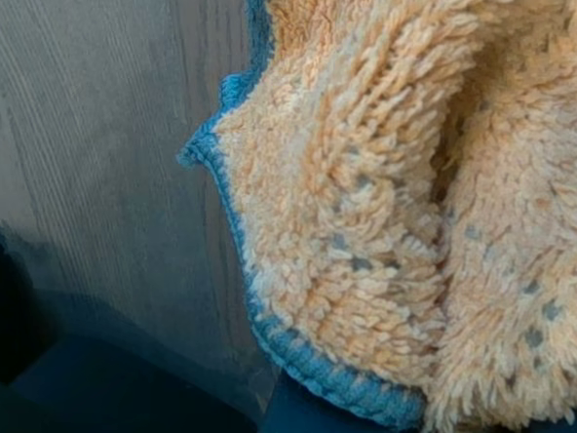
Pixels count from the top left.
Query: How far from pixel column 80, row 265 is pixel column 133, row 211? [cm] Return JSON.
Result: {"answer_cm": 7.2}
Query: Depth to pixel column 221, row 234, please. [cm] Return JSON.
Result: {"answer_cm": 49.0}
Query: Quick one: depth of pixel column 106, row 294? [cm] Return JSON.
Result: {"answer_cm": 53.3}
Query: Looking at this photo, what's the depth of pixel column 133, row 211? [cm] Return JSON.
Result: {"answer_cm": 49.0}
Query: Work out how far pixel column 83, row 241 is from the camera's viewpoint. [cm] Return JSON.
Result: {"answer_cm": 51.1}
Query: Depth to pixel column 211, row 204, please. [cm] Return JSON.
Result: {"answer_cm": 47.9}
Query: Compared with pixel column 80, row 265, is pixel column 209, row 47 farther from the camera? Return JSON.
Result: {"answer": false}
